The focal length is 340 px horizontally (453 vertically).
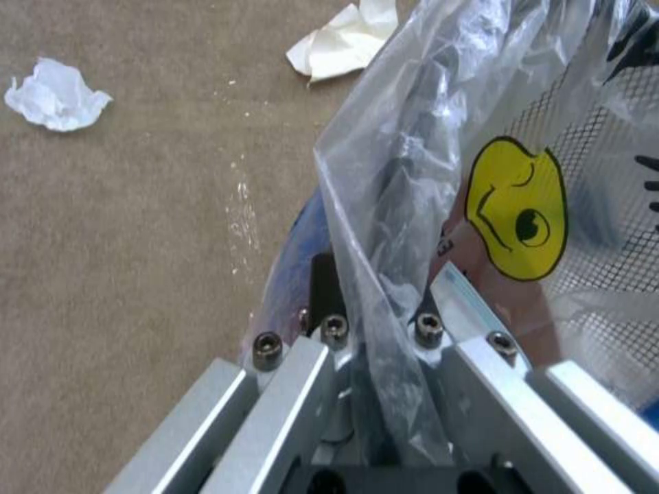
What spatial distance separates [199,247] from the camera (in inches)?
18.00

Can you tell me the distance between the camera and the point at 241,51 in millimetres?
600

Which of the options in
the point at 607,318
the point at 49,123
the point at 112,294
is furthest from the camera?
the point at 49,123

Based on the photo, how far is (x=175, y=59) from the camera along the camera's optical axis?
552 mm

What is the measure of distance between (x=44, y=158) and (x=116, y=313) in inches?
7.52

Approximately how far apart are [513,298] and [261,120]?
45.0 centimetres

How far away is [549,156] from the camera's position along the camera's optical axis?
173mm

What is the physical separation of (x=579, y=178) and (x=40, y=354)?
49.8cm

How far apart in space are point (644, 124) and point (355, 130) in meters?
0.130

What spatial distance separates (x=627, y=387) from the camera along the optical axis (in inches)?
7.19

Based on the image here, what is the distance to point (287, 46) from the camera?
638 millimetres

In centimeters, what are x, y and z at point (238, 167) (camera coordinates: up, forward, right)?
(9.0, 51.8, -13.7)

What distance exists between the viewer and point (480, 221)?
0.207 m

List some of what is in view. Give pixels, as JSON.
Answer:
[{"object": "printed clear liner", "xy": [515, 213]}]

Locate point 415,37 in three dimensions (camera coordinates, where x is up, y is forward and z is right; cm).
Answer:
(5.3, 11.3, 3.0)

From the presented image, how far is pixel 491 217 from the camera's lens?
0.203m

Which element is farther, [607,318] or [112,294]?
[112,294]

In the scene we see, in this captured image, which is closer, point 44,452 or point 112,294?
point 44,452
